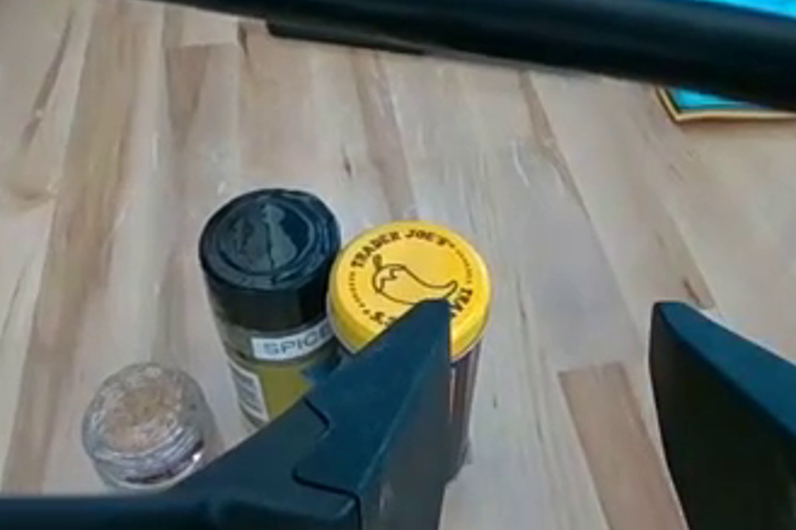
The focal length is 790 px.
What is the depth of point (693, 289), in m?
0.383
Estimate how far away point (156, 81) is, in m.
0.461
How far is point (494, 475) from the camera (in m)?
0.310
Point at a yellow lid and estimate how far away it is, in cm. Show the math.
Pixel: (410, 265)
Endpoints: (333, 280), (489, 295)
Size in pixels = √((489 − 333)² + (295 − 280)²) = 157 px
True size ≈ 4.7 cm
Distance = focal length × true size ÷ size in pixels = 790 × 4.7 ÷ 157 = 23.6 cm
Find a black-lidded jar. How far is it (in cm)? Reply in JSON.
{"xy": [269, 240], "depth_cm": 24.6}
